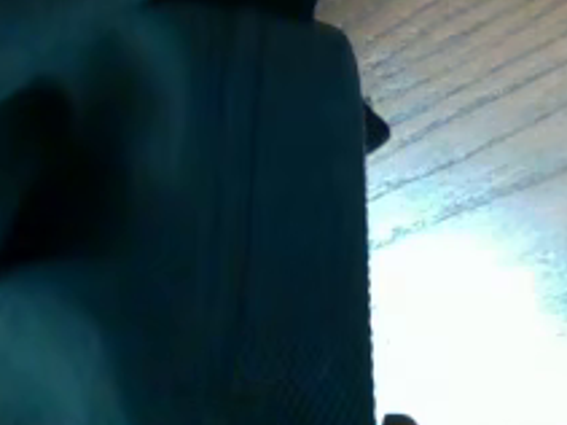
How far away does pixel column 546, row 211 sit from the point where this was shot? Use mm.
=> 210
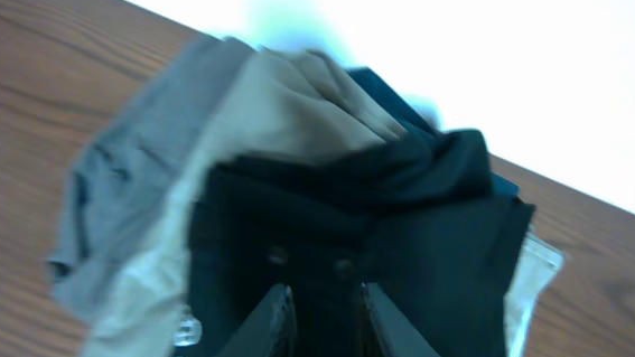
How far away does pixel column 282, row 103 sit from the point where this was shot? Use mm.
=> 253
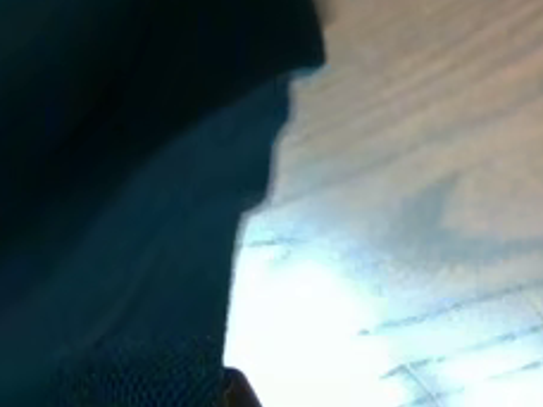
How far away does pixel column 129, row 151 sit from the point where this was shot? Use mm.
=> 352
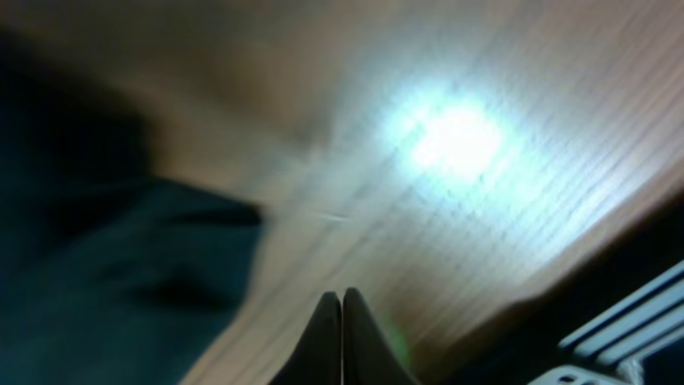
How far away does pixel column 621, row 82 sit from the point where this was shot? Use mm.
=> 120
